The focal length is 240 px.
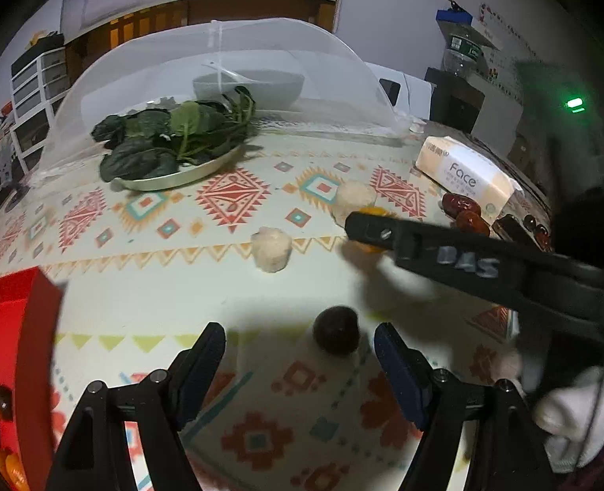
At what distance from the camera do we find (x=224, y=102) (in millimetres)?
254

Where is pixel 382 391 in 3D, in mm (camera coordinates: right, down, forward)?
(48, 84, 118)

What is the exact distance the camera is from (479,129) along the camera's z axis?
1.549 m

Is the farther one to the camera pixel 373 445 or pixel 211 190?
pixel 211 190

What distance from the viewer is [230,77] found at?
0.364 meters

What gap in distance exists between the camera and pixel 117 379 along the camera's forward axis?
98 millimetres

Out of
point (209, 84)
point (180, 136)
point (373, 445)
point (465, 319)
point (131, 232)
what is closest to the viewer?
point (373, 445)

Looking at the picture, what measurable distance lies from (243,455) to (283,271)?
0.122m

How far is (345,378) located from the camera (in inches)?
4.82

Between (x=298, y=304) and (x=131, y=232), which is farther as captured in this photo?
(x=131, y=232)

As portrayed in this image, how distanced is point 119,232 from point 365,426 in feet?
0.800

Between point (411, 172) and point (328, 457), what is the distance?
0.333 metres

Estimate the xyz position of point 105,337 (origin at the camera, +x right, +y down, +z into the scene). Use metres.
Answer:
(-0.132, 0.059, 0.114)

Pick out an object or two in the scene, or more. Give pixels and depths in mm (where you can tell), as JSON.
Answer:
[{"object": "dark round fruit", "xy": [336, 335], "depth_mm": 120}, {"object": "orange", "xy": [371, 210]}, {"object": "red tray", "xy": [25, 309]}]

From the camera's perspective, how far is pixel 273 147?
0.987ft

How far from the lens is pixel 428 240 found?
7.0cm

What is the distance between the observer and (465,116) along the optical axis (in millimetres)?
1116

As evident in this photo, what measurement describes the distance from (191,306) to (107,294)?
0.074 m
